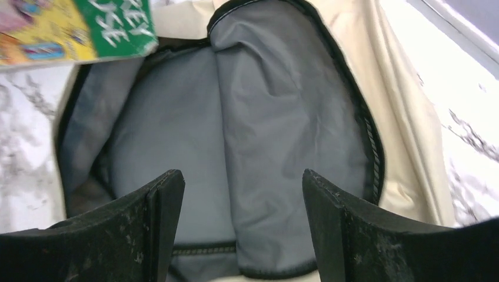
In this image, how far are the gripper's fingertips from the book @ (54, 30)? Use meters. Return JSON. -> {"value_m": 0.155}
